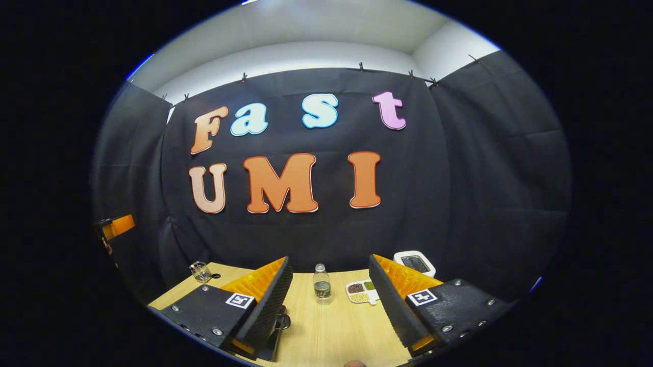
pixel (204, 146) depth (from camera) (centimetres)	64.1
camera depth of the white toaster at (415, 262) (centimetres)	46.3
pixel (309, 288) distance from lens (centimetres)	55.8
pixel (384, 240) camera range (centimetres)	76.2
